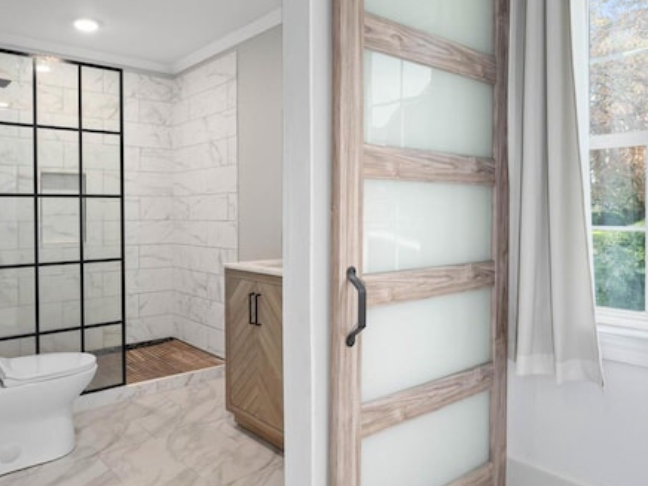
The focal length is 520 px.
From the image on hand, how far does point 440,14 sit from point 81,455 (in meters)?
2.62

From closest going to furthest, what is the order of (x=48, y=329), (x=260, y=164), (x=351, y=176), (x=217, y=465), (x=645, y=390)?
(x=351, y=176)
(x=645, y=390)
(x=217, y=465)
(x=48, y=329)
(x=260, y=164)

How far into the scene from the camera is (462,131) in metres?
2.06

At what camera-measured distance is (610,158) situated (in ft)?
7.11

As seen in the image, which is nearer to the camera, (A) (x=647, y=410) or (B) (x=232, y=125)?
(A) (x=647, y=410)

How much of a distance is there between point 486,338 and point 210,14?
2723mm

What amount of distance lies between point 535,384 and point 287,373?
1193mm

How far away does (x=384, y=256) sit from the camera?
177cm

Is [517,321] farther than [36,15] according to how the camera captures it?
No

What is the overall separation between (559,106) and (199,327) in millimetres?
3296

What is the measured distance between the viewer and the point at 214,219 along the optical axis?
419cm

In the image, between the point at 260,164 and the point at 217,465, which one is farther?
the point at 260,164

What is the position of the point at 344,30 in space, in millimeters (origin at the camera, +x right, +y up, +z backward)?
(58, 642, -1563)

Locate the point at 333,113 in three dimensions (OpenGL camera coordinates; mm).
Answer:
(27, 394, -1580)

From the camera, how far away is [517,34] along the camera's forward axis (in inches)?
86.4

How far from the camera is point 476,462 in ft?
7.32

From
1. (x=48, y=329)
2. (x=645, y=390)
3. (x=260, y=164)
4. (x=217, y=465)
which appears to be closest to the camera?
(x=645, y=390)

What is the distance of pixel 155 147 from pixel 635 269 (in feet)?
12.4

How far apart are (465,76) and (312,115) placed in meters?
0.78

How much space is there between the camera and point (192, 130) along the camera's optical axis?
4.42 metres

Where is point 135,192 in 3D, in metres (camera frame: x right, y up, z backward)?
(-1.67, 0.45, -4.48)

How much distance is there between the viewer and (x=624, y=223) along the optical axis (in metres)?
2.14

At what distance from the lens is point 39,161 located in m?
2.94
